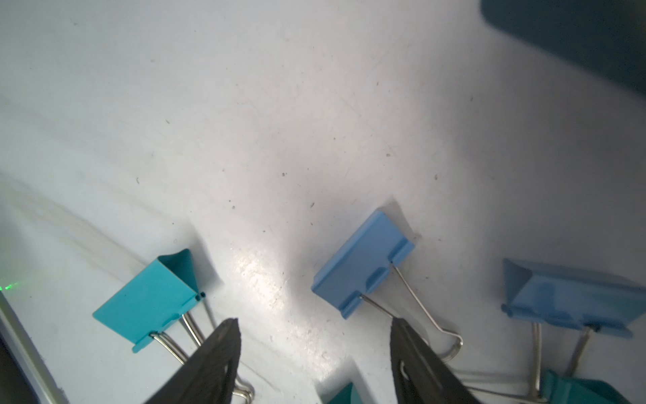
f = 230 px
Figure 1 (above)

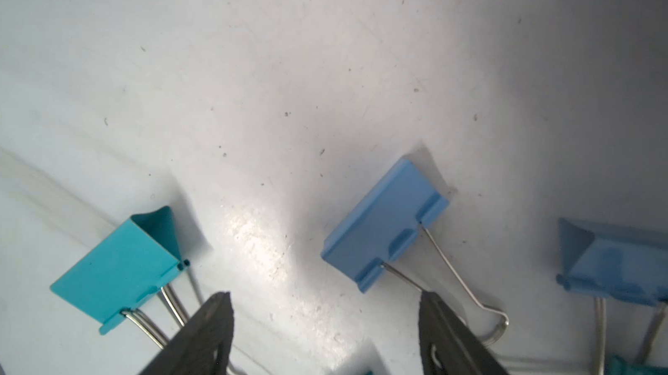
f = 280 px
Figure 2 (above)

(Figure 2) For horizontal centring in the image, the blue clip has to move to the right.
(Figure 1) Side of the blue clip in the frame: left.
